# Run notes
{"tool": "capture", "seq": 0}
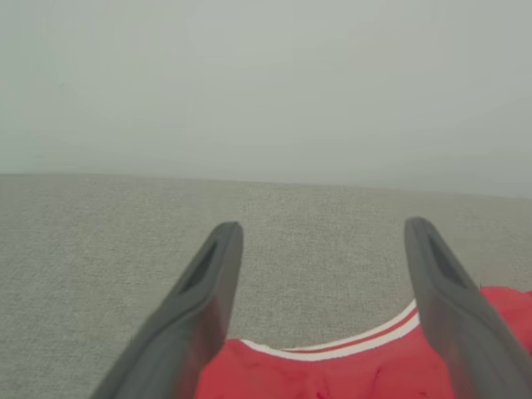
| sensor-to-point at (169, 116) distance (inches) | 24 |
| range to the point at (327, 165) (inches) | 25 |
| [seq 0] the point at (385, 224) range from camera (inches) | 15 |
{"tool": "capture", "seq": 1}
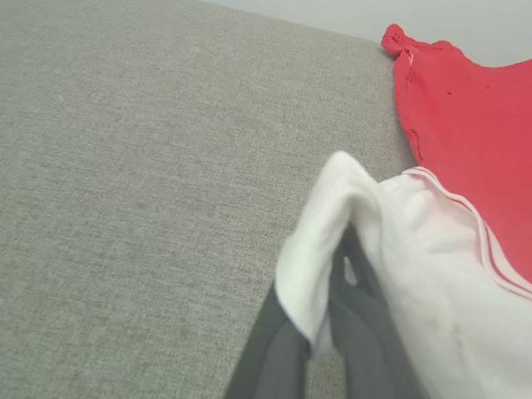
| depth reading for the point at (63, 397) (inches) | 6 |
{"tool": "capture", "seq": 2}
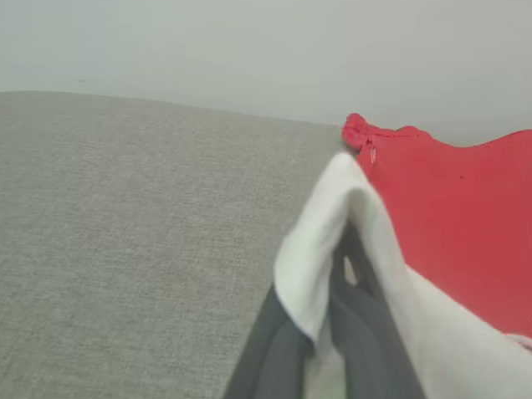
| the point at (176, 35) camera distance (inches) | 23 |
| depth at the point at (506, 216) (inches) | 11 |
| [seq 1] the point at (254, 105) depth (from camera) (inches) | 11 |
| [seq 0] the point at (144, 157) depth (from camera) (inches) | 26 |
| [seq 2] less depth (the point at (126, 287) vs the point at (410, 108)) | point at (126, 287) |
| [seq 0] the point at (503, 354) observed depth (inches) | 2 |
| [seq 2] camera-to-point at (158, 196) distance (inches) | 12 |
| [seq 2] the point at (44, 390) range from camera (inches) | 7 |
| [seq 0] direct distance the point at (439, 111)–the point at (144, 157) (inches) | 18 |
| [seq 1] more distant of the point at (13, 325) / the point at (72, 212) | point at (72, 212) |
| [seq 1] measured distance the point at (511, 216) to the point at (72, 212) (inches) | 9 |
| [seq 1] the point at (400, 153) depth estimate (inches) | 10 |
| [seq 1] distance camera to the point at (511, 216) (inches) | 9 |
